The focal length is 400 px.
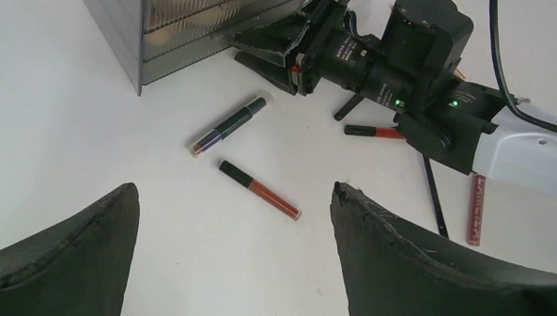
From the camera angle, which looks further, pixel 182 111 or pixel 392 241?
pixel 182 111

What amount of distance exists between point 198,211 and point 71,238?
0.343 m

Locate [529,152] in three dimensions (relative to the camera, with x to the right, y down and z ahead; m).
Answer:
(0.207, -0.005, 0.355)

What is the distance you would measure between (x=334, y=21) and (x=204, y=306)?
0.324 m

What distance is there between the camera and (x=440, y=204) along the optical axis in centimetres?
53.2

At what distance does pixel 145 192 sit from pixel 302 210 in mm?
177

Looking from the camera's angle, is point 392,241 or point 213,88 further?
point 213,88

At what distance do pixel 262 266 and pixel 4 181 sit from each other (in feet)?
0.899

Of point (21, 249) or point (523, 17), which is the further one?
point (523, 17)

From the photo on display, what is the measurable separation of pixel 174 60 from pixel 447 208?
1.256ft

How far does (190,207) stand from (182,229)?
0.079ft

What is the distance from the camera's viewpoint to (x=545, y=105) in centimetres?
66.1

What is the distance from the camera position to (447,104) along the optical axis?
1.299 ft

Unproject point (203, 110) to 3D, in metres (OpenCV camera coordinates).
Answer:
(-0.089, -0.056, 0.468)

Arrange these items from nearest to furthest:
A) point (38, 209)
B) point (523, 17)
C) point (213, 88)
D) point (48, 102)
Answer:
point (38, 209), point (48, 102), point (213, 88), point (523, 17)

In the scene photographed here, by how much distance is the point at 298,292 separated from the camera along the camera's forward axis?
43.5 cm

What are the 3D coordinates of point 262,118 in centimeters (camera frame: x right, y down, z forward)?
(-2.1, -4.9, 49.0)

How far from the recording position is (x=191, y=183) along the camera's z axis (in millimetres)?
434

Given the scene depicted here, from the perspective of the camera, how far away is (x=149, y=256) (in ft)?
1.299

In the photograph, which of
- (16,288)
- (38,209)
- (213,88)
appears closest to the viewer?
(16,288)

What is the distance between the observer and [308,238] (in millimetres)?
458

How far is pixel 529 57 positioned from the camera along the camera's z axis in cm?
69.1

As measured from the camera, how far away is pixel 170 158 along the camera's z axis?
1.429ft
